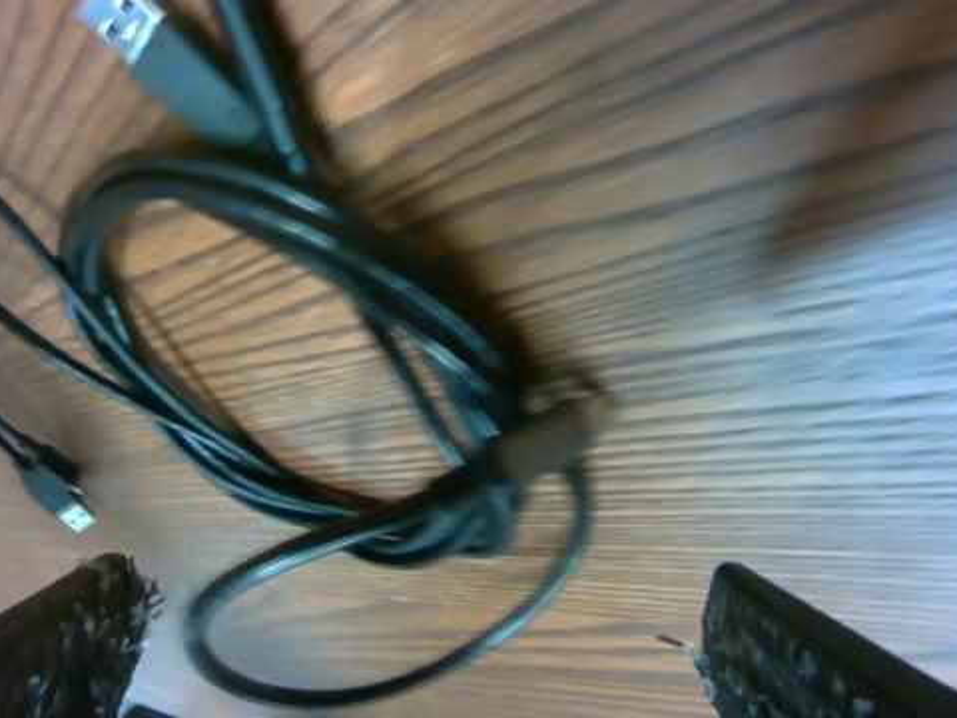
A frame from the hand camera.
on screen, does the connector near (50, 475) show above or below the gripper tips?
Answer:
Above
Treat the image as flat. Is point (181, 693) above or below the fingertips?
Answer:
Below
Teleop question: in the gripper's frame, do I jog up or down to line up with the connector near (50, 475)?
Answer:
Down
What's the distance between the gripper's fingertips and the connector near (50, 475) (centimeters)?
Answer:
Approximately 27.3 cm
